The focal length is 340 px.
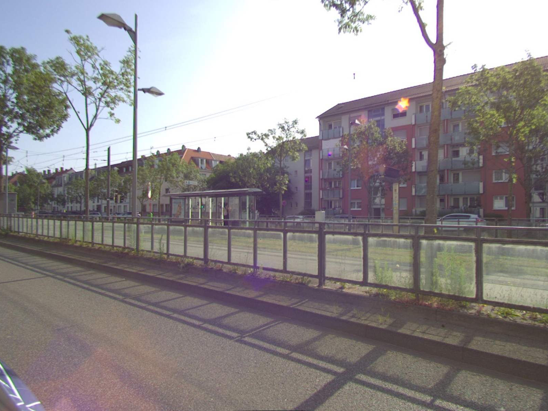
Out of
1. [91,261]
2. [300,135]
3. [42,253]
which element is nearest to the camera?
[91,261]

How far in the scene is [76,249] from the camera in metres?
11.0

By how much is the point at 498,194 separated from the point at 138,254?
3561cm

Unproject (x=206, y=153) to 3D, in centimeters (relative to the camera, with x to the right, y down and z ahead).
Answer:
(-1472, -1114, 7520)

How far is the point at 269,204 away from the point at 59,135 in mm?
34274

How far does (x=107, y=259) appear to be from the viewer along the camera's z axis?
9.29 meters

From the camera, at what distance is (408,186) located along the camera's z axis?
39.0 m

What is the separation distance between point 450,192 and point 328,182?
1613 cm

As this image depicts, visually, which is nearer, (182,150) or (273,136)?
(273,136)

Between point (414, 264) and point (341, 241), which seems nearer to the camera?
point (414, 264)

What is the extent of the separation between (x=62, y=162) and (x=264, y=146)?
965 inches

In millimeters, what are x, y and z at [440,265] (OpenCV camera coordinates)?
(4489, 1562, 9162)

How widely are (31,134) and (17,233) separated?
689 centimetres

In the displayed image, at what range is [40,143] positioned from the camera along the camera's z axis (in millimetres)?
20972

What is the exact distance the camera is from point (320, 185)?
46.7m

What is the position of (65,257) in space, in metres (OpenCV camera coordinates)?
(-6.16, 1.48, 10.16)

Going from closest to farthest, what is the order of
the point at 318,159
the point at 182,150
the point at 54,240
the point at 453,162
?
1. the point at 54,240
2. the point at 453,162
3. the point at 318,159
4. the point at 182,150

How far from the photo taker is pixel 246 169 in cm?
3942

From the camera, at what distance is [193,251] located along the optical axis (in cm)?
982

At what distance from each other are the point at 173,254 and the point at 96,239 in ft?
13.3

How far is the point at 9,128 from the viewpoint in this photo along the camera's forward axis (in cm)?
2440

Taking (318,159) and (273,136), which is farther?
(318,159)

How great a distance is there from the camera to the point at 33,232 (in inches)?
568
